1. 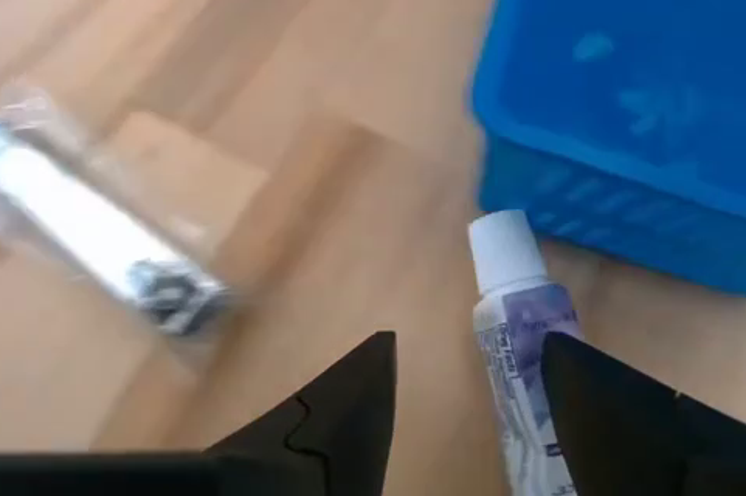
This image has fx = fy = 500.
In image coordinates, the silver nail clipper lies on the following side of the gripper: left.
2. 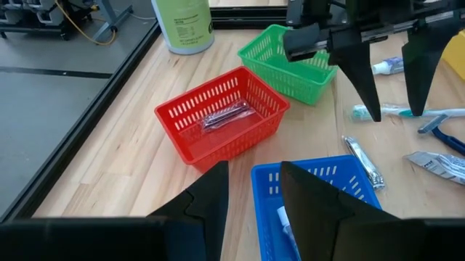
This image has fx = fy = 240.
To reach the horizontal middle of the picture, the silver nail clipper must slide left.
